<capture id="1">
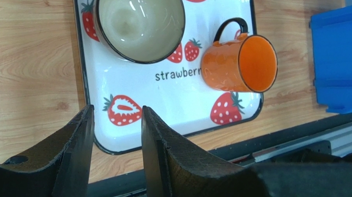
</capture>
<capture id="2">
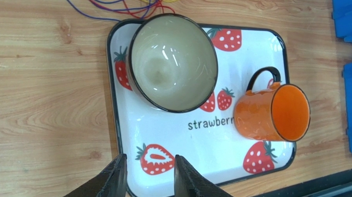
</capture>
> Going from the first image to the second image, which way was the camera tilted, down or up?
up
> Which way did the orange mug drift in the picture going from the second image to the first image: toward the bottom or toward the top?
toward the top
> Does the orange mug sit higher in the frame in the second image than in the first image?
no
